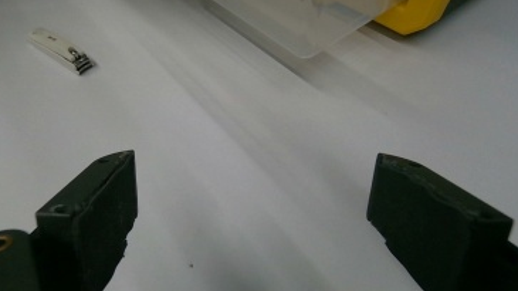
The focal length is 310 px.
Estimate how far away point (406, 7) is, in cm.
19.3
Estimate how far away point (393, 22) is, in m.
0.204
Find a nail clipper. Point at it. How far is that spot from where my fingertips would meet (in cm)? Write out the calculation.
Where the fingertips would meet: pixel (246, 162), depth ≈ 11.2 cm
Nail clipper: pixel (63, 48), depth ≈ 22.0 cm
Ahead = object depth − fingertip depth = 22.0 − 11.2 = 10.8 cm
Right of the fingertips ≈ -12.3 cm
Down from the fingertips ≈ -7.5 cm
Total distance = √(ahead² + right² + down²) = √(10.8² + (-12.3)² + (-7.5)²) = 18.0 cm
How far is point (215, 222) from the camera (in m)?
0.143
